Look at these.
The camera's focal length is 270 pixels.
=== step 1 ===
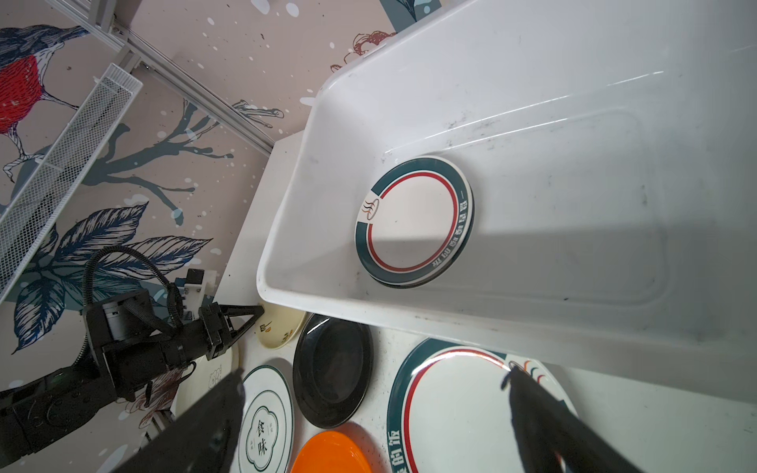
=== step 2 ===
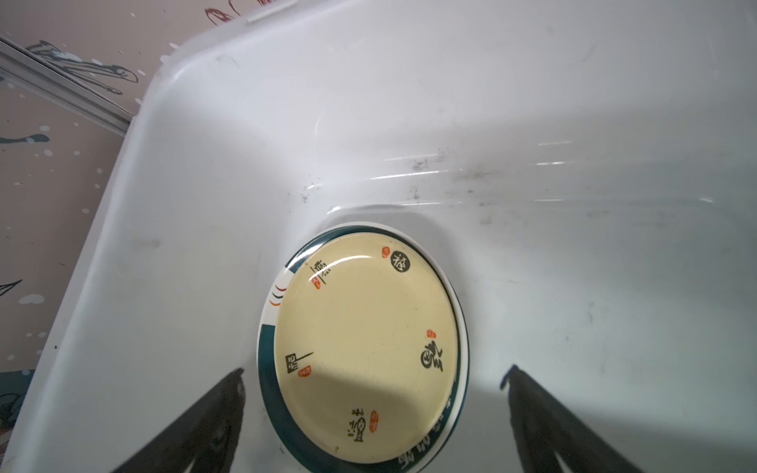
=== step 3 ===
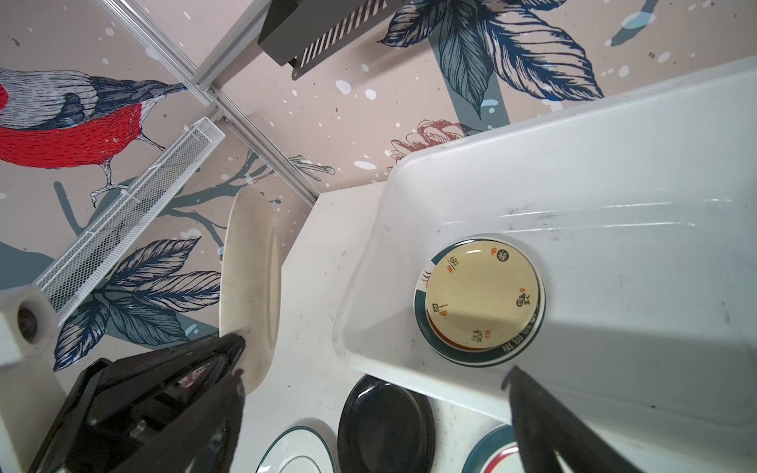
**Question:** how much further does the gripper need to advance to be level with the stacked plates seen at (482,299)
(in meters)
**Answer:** 0.235 metres

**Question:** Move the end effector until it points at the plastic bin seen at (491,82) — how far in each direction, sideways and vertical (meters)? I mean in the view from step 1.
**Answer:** right by 0.145 metres, up by 0.096 metres

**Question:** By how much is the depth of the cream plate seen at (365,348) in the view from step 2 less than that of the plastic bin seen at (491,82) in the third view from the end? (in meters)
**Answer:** 0.116 metres

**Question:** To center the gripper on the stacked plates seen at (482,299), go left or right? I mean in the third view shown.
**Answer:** right

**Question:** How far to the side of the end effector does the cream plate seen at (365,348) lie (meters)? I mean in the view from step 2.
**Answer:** left by 0.008 metres

